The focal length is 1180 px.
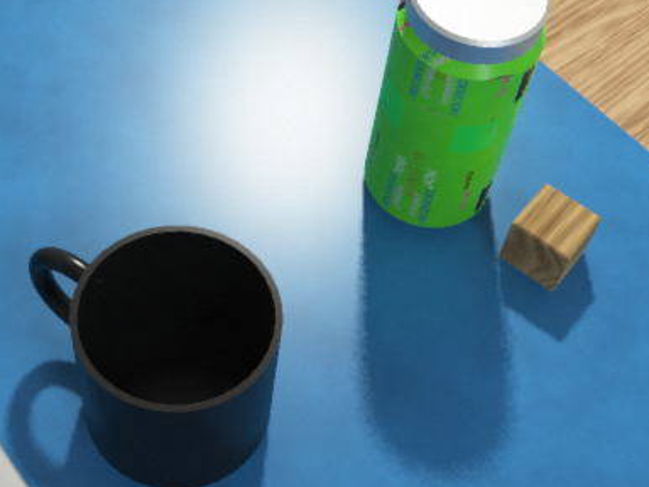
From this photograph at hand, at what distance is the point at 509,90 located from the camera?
1.705 ft

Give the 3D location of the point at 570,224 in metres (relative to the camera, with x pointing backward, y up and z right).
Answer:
(-0.579, 0.010, 0.119)

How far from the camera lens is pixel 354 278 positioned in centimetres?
58.8

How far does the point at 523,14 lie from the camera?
0.502 metres

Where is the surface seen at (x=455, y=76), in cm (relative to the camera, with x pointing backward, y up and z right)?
(-50.6, 7.1, 5.6)

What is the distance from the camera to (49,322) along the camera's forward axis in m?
0.558

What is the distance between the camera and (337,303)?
58.0cm

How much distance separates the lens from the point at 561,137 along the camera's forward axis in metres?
0.650

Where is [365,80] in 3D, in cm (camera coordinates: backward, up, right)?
(-65.9, 9.1, 2.3)

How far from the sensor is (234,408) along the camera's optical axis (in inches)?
18.38

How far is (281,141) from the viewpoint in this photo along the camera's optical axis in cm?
63.0

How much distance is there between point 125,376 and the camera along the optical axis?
54.3 centimetres
